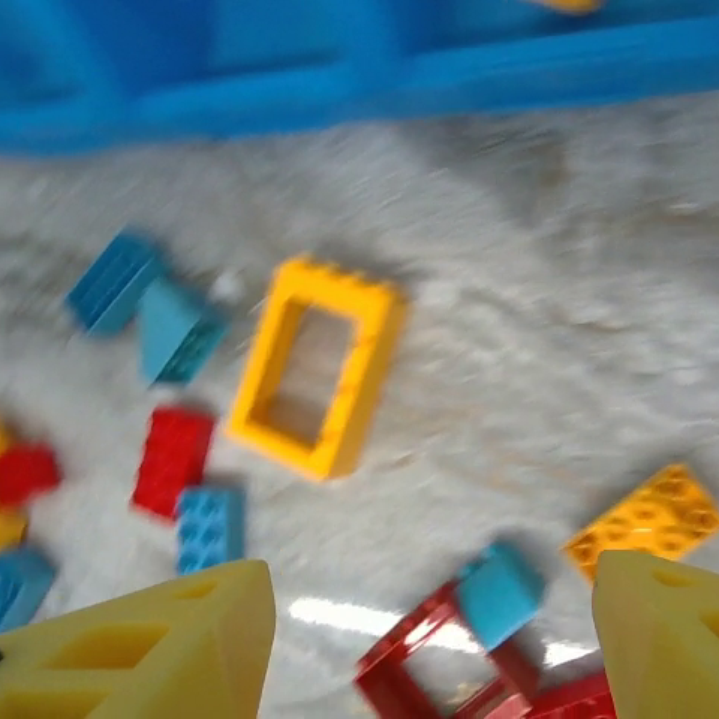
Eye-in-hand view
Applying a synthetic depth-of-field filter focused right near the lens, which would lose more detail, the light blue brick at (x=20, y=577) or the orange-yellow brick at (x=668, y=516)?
the light blue brick
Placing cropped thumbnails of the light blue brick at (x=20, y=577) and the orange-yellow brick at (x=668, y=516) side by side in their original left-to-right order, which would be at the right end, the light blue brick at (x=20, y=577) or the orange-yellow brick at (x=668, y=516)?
the orange-yellow brick
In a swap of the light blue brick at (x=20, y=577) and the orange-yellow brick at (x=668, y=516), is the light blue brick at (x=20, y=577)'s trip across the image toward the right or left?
right
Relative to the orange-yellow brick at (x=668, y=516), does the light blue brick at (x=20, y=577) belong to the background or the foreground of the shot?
the background
